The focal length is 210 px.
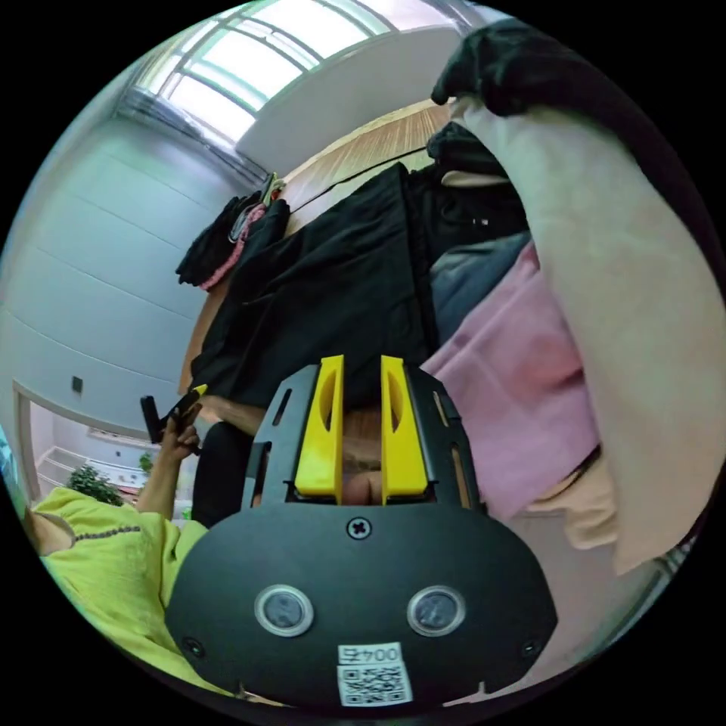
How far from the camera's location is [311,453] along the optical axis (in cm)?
6.9

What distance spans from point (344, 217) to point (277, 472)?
0.55 meters

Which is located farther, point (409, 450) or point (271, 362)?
point (271, 362)

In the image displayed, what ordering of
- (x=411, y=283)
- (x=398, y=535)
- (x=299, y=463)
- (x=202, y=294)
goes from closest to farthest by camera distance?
(x=398, y=535)
(x=299, y=463)
(x=411, y=283)
(x=202, y=294)

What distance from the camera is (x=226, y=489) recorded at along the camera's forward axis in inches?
18.08

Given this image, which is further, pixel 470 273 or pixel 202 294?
pixel 202 294

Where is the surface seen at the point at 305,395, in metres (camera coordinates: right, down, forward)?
(-0.025, 0.012, 0.089)

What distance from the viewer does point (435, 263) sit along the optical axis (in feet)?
0.92

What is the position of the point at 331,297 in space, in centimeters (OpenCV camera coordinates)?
(-6.1, -13.4, 38.2)

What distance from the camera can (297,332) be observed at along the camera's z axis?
403mm

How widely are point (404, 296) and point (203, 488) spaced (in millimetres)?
722

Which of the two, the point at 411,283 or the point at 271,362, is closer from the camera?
the point at 411,283

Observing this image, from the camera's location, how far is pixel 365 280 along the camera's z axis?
0.34 metres

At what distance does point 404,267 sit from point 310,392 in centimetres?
27.3

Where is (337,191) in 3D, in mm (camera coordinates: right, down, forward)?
(-92, -615, 582)

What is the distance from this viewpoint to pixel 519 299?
168 millimetres

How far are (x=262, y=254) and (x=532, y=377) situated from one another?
0.74 m

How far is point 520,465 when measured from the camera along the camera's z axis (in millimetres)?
137

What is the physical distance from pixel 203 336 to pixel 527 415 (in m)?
1.33

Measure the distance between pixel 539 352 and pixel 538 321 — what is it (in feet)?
0.09

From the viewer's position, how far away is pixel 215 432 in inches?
22.54

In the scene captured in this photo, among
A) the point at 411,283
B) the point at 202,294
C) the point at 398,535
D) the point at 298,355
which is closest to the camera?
the point at 398,535

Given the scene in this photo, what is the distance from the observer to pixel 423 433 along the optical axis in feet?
0.25
